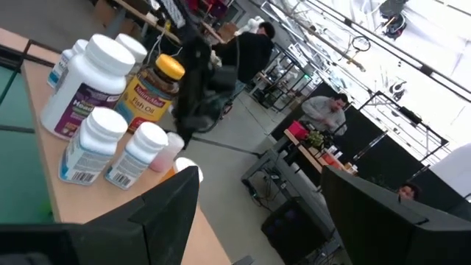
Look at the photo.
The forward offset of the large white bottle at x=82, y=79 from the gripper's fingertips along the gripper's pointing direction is 0.172 m.
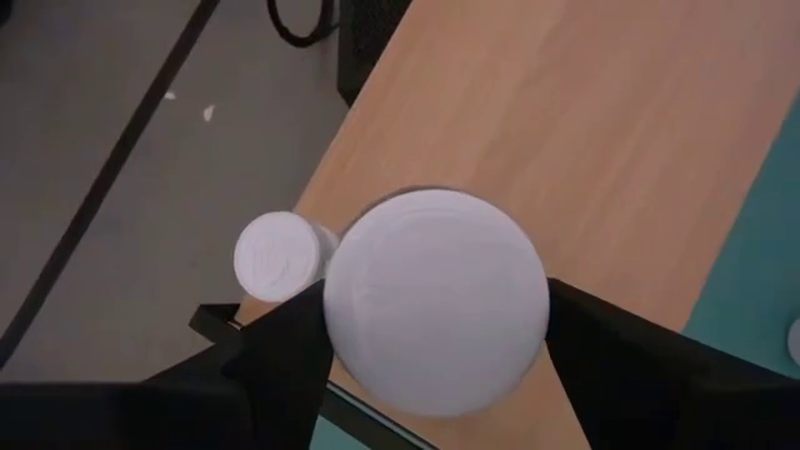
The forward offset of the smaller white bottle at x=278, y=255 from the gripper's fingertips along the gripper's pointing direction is 0.030 m.
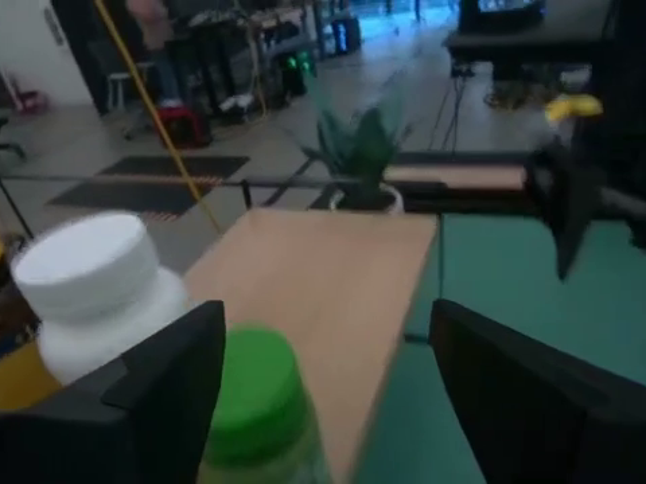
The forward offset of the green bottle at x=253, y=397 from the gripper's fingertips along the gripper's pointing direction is 0.016 m.
